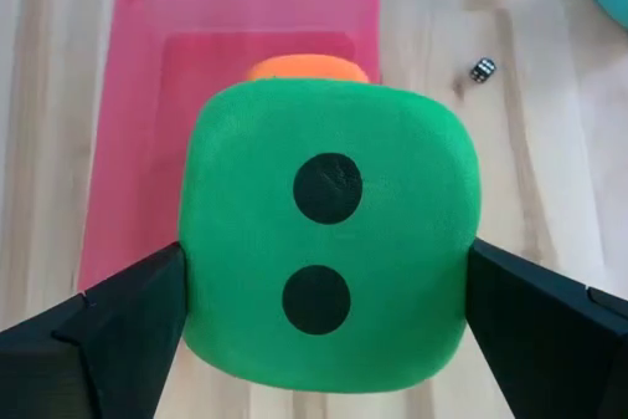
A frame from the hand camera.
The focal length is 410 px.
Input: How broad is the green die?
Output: 7.0 centimeters
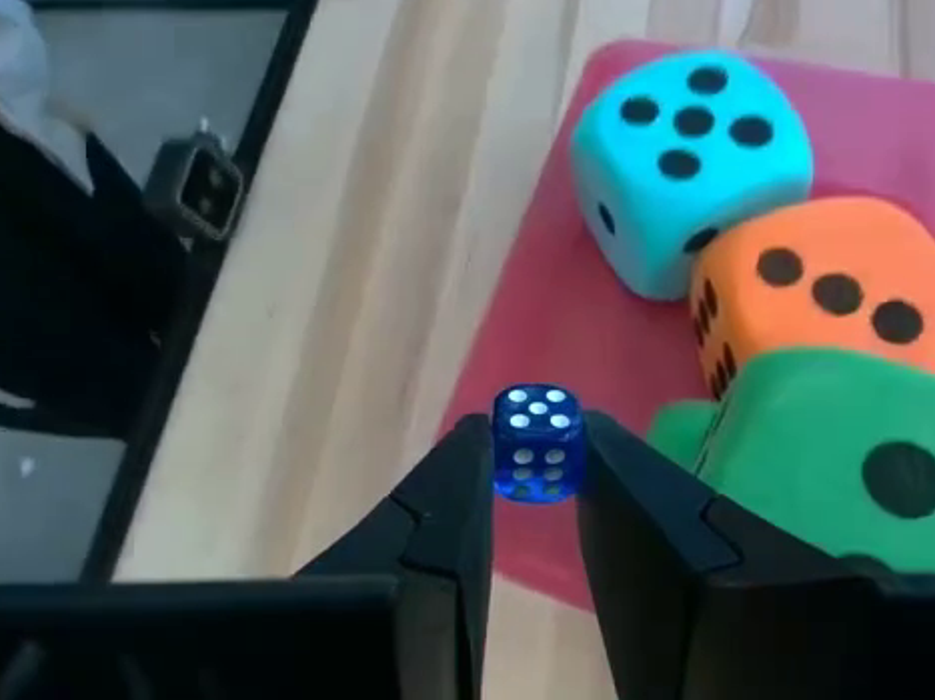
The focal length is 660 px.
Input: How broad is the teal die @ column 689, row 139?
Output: 10.1 centimeters
